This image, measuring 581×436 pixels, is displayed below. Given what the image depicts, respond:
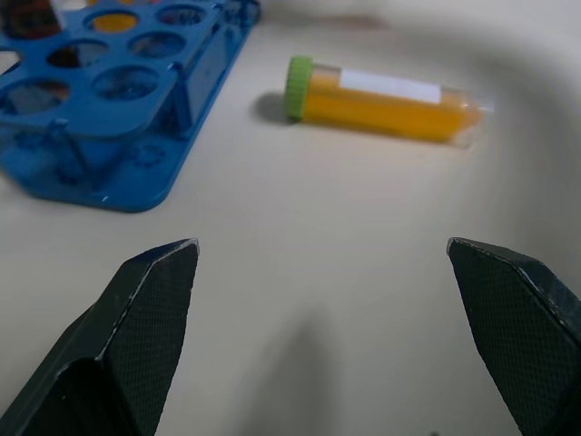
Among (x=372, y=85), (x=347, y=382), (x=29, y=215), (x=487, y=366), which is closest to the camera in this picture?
(x=487, y=366)

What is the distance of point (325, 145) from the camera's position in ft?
0.684

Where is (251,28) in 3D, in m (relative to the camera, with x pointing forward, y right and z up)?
(0.289, -0.033, 0.154)

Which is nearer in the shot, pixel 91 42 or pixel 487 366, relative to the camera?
pixel 487 366

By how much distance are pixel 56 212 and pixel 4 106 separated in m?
0.049

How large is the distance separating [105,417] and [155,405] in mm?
12

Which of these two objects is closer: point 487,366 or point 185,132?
point 487,366

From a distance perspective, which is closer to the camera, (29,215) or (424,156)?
(29,215)

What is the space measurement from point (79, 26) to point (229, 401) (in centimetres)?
20.0

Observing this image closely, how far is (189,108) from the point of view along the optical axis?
191 mm

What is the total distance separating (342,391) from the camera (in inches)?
4.91

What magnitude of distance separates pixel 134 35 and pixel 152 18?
0.021 metres

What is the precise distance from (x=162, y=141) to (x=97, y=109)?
1.83 inches

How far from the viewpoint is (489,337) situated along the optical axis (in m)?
0.082

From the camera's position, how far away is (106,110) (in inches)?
5.94

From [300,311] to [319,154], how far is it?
9.5 cm

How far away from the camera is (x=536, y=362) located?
6.5cm

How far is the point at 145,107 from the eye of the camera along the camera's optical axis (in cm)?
15.3

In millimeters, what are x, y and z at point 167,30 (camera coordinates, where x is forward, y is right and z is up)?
(193, -68, 103)

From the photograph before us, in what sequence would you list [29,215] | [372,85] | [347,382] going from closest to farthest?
[347,382] < [29,215] < [372,85]

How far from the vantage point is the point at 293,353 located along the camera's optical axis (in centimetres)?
13.2

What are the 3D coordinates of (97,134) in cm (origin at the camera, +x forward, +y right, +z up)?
(14.2, -7.7, 3.4)

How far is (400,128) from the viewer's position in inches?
8.44
